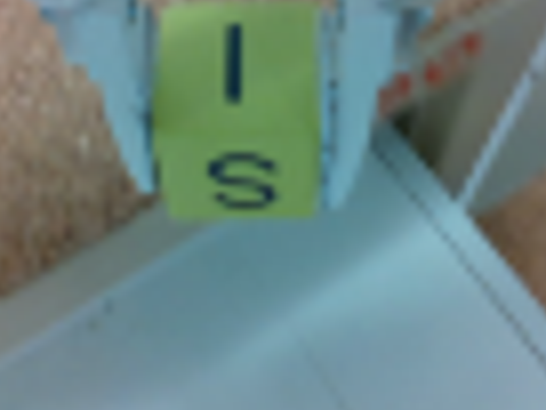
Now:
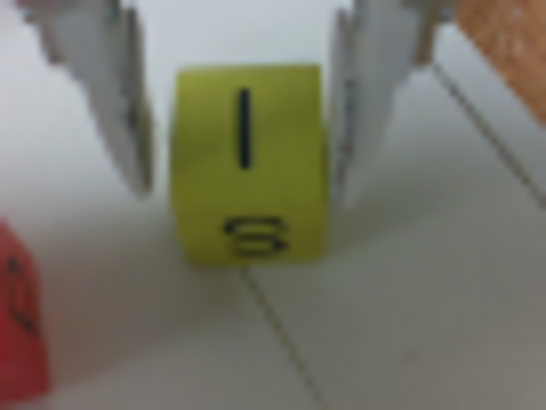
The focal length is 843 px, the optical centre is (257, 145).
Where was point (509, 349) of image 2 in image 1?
out of view
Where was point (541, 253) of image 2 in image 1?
out of view
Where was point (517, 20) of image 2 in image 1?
out of view
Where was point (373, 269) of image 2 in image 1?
out of view
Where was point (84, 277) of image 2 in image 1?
out of view
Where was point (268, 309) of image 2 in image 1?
out of view
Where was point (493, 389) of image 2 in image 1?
out of view
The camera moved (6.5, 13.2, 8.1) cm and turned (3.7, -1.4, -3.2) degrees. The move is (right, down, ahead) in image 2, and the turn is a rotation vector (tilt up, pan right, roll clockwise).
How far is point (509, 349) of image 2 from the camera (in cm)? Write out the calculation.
Same point in image 1: out of view, so can't triangulate
Estimated depth ≈ 18.8 cm
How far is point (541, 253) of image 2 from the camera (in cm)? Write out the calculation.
Same point in image 1: out of view, so can't triangulate
Estimated depth ≈ 19.8 cm
